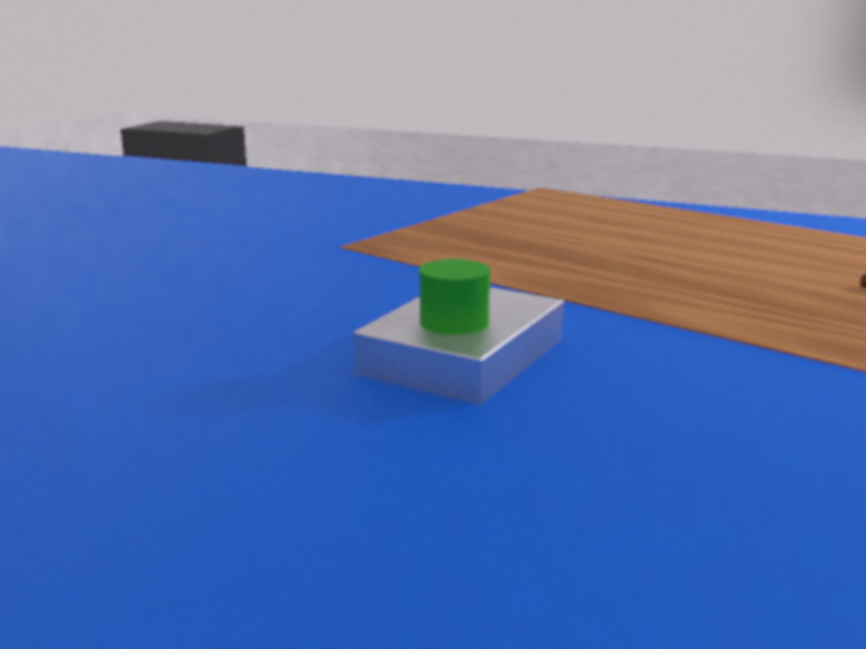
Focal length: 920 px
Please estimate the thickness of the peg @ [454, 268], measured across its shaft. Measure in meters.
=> 0.03
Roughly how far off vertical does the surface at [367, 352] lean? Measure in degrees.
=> 0
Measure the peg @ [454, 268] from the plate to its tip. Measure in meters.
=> 0.02
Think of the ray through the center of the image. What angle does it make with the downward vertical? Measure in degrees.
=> 70
